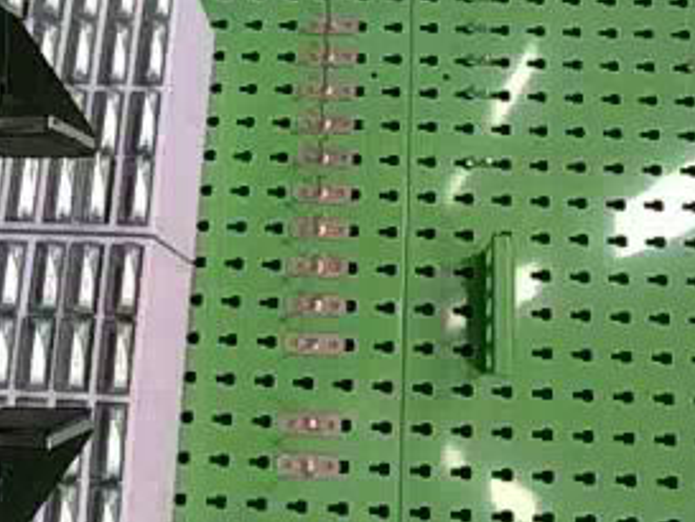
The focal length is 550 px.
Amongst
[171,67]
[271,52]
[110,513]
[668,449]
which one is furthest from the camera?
[271,52]

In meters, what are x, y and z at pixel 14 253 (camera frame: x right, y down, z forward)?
(-0.349, -0.008, 0.562)

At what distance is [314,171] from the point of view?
0.745 meters

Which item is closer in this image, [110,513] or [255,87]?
[110,513]

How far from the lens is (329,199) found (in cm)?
73.7

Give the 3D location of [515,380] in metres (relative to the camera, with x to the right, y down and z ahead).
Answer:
(0.210, 0.150, 0.688)

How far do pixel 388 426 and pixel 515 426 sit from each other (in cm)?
15.7

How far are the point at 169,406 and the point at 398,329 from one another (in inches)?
11.63

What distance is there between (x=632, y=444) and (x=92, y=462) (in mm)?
621

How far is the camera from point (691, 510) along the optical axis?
2.153 feet

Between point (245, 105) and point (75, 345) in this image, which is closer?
point (75, 345)

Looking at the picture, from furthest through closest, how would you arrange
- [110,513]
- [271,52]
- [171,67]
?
[271,52]
[171,67]
[110,513]

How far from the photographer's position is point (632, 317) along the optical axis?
0.703 m

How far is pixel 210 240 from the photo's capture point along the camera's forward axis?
0.728 metres

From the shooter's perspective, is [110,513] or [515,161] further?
[515,161]

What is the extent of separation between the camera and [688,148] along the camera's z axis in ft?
2.456

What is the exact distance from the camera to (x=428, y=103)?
765 millimetres

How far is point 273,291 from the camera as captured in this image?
2.340 feet

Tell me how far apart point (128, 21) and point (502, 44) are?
1.611ft

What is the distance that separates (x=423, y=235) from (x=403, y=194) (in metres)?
0.062

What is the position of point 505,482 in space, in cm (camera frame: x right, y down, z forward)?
(19.2, 27.1, 66.5)

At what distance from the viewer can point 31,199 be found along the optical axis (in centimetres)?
58.0

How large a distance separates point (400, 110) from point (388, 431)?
42.9 cm
